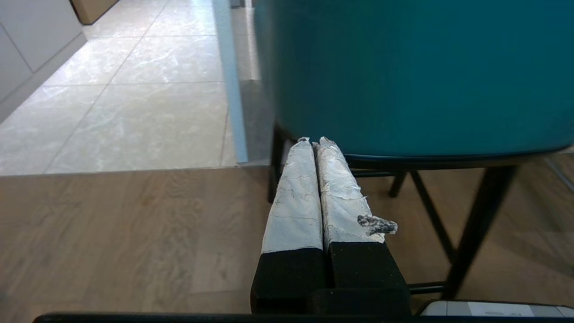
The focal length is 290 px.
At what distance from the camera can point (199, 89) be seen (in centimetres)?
136.4

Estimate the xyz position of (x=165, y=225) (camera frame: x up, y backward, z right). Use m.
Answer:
(-0.178, -0.856, -0.356)

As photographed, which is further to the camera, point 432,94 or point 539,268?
point 539,268

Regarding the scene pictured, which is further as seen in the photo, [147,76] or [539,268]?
[147,76]

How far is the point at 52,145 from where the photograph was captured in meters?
1.072

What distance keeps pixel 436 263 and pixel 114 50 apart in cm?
185.8

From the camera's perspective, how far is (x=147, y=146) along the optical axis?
1.086 meters

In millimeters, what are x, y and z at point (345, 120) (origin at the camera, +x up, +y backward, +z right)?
(40, -262, 53)

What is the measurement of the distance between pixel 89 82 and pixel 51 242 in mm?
893

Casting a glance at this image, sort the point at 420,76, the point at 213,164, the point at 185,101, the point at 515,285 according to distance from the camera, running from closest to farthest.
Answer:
the point at 420,76 → the point at 515,285 → the point at 213,164 → the point at 185,101

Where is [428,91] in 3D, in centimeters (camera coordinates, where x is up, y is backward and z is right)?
(5.9, -23.2, 11.3)

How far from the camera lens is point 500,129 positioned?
26.6 cm

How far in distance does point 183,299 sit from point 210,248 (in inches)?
5.69

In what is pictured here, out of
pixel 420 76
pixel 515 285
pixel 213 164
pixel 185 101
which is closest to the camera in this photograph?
pixel 420 76

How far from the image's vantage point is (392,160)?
0.969 ft

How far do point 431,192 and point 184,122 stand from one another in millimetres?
959

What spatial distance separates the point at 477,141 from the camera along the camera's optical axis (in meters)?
0.277

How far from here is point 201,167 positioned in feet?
3.358

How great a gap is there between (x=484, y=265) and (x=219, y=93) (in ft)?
3.874

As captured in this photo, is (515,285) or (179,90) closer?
(515,285)

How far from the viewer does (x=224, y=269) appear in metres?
0.770

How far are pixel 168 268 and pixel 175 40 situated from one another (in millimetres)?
1452

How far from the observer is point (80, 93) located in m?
1.320
